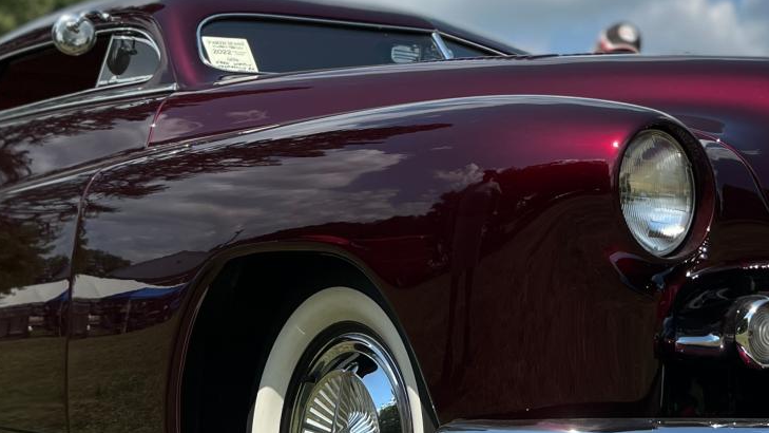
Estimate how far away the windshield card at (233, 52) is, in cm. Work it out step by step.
Opposite edges: (201, 38), (257, 71)
True size ~ 17.4 cm
Apparent size = sqrt((257 - 201)**2 + (71 - 38)**2) = 65 px
Focal length ~ 1260 px
Depth = focal length * true size / apparent size = 1260 * 17.4 / 65 = 337.3 cm
